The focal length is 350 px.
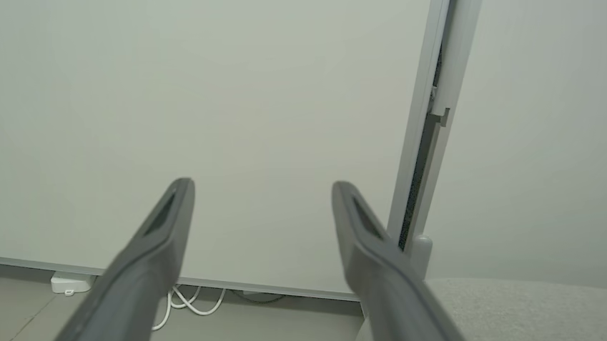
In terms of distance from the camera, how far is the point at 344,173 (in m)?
0.69

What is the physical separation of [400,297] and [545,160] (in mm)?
742

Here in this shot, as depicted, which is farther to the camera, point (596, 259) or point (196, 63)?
point (596, 259)

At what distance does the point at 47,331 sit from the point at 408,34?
91.9 cm

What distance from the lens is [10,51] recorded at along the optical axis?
593 mm

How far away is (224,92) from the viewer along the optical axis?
62.9 centimetres

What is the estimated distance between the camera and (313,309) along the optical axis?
33.30 inches

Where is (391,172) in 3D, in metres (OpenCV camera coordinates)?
(0.166, 0.004, 0.690)

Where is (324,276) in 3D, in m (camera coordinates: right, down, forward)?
(0.045, 0.233, 0.778)

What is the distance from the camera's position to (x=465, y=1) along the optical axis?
0.58 m

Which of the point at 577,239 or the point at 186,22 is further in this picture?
the point at 577,239

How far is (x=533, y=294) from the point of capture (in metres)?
0.42

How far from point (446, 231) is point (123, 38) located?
722 millimetres

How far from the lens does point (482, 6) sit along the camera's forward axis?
58.3 centimetres

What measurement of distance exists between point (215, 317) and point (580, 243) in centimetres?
78.5

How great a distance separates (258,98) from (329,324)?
0.53 metres

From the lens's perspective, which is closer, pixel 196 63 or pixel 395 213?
pixel 196 63

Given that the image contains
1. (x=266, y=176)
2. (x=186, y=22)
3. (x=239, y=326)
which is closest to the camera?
(x=186, y=22)

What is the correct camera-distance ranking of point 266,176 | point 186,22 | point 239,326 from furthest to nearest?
point 239,326
point 266,176
point 186,22

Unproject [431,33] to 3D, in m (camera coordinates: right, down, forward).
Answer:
(0.211, -0.228, 0.600)

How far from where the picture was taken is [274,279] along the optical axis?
78.1 centimetres

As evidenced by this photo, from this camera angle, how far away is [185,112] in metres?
0.64

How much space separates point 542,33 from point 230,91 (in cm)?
52.7
